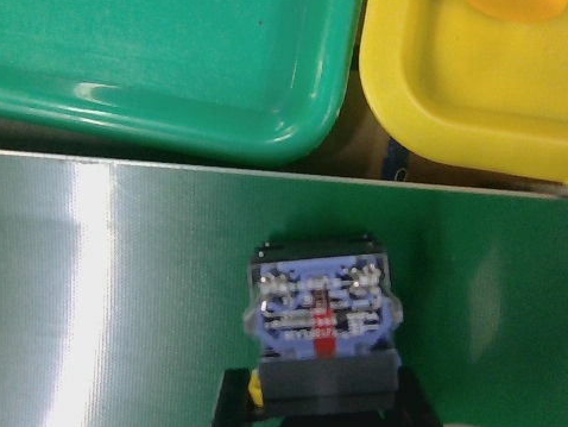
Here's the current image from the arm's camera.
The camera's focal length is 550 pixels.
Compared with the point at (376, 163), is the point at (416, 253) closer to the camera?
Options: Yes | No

Yes

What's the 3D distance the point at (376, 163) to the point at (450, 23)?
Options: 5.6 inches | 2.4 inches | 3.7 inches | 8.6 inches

2.4 inches

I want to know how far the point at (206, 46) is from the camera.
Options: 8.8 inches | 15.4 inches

8.8 inches

